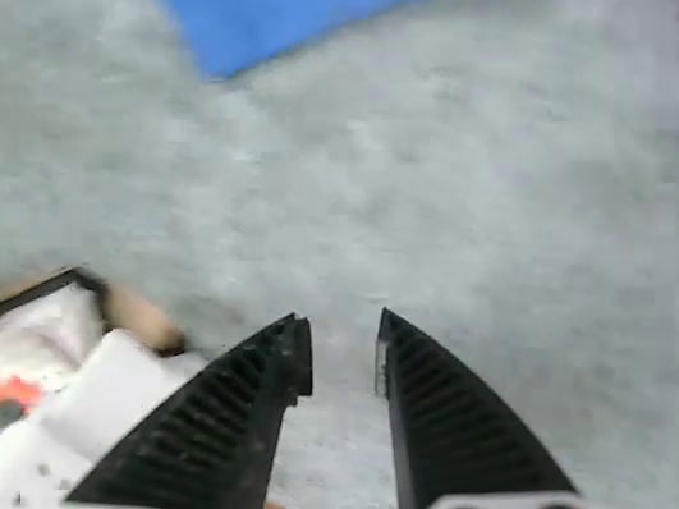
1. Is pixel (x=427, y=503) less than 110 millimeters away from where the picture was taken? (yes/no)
yes
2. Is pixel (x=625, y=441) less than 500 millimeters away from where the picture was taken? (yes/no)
yes
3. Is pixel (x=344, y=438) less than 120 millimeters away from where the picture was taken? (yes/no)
no
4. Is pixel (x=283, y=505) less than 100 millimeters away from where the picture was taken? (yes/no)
no
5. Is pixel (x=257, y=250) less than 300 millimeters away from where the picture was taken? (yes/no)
yes
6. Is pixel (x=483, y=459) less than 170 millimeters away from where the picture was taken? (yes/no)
yes
